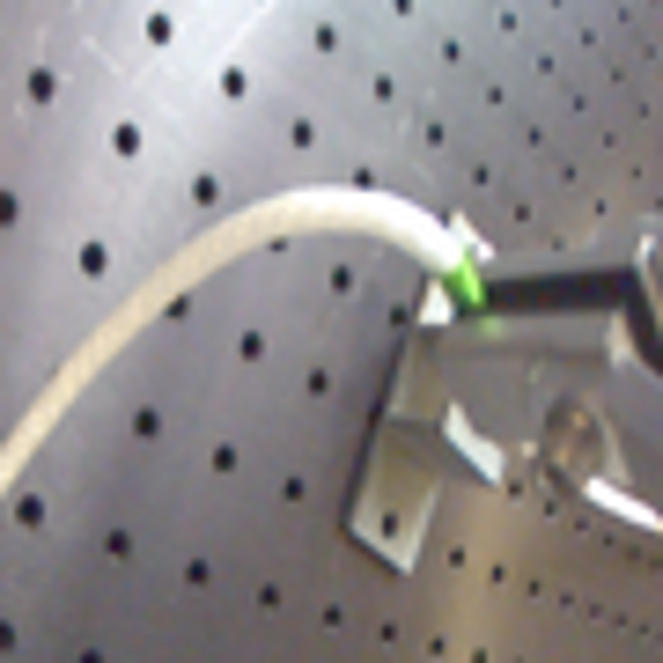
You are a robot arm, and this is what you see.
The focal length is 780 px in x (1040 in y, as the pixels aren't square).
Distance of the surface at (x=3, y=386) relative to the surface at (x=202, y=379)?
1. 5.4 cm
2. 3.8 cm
1
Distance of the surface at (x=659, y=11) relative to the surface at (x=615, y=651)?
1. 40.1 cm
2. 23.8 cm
2
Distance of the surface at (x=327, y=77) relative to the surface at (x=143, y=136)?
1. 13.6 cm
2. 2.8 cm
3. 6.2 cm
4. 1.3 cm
3
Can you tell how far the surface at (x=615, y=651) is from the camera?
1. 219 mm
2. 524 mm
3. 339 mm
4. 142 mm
3
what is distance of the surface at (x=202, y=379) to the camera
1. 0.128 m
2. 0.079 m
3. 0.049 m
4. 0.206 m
4
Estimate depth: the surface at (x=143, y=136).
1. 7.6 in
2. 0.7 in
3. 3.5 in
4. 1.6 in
1
